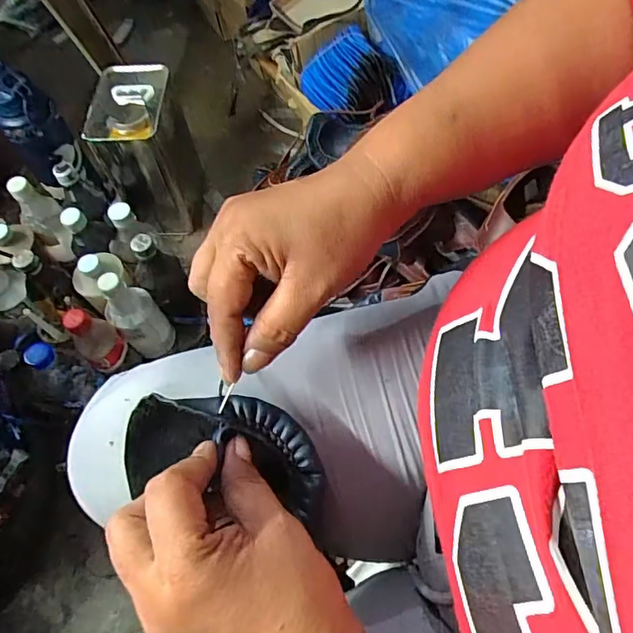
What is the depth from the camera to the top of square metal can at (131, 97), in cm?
76.3
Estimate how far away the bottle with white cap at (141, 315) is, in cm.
74.3
